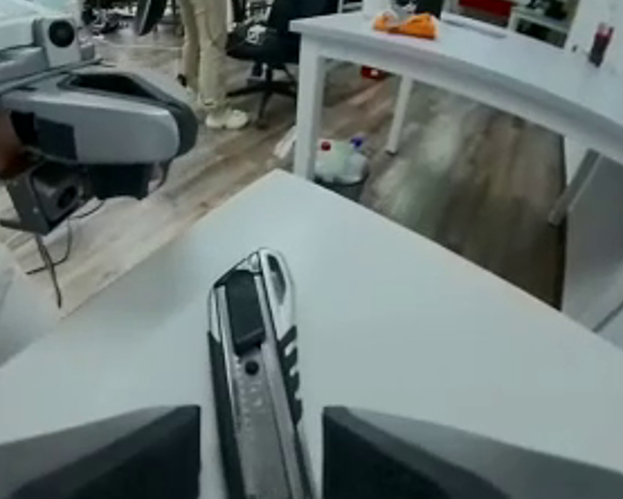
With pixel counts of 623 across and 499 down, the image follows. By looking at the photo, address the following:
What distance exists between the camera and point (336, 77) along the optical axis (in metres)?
2.68

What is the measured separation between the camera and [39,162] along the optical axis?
0.15 meters

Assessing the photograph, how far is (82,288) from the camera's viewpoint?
973 millimetres

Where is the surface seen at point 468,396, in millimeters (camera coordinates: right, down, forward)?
(72, 65, 144)

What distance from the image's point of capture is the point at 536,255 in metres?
1.40

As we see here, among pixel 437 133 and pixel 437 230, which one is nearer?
pixel 437 230

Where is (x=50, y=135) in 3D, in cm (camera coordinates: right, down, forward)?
(-11.9, -5.3, 12.2)

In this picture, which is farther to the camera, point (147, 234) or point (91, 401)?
point (147, 234)

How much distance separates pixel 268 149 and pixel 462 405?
5.563 feet

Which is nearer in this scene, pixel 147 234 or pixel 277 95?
pixel 147 234

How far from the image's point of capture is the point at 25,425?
10.9 centimetres

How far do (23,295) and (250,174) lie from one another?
1.29m

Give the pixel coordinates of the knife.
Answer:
(264, 437)

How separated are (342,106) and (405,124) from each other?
1.440 ft

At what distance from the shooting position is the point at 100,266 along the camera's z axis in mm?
1047

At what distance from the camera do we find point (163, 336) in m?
0.15

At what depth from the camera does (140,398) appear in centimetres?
12.8

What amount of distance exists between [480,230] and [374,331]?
1.49 meters
